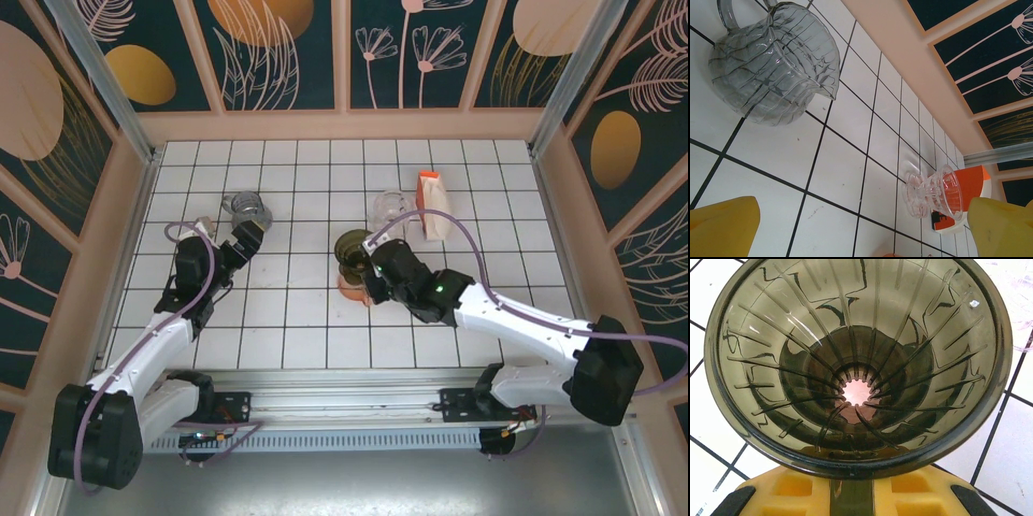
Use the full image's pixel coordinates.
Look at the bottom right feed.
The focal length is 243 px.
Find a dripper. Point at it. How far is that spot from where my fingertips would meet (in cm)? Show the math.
Where the fingertips would meet: pixel (850, 461), depth ≈ 9.3 cm
Dripper: pixel (894, 315), depth ≈ 13.1 cm
Ahead = object depth − fingertip depth = 13.1 − 9.3 = 3.8 cm
Right of the fingertips ≈ 2.5 cm
Down from the fingertips ≈ -6.5 cm
Straight-line distance = √(ahead² + right² + down²) = √(3.8² + 2.5² + (-6.5)²) = 7.9 cm
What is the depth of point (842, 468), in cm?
6.2
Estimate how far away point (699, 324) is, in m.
0.283
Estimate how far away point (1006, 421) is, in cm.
23.3
